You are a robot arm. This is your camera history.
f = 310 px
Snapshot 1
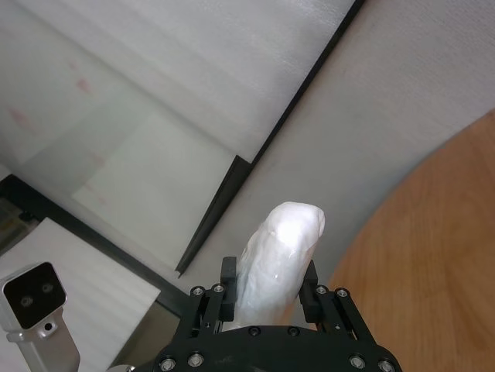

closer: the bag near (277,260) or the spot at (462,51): bag near (277,260)
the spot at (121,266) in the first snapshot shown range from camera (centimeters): 222
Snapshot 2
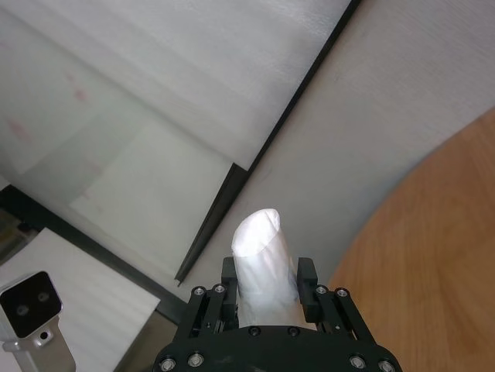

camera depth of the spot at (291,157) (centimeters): 68
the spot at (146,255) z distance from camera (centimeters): 185
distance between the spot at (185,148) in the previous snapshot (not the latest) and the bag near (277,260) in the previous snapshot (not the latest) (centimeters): 78
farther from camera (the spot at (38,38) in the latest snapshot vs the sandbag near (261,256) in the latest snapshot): spot at (38,38) in the latest snapshot
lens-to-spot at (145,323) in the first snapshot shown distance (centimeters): 234
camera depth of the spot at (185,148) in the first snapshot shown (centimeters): 88
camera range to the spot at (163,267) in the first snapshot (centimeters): 205
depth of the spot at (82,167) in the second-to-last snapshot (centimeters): 141
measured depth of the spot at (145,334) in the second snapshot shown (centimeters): 232
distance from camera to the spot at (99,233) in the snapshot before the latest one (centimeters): 220
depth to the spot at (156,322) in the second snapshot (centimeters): 233
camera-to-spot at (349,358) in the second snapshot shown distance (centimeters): 10
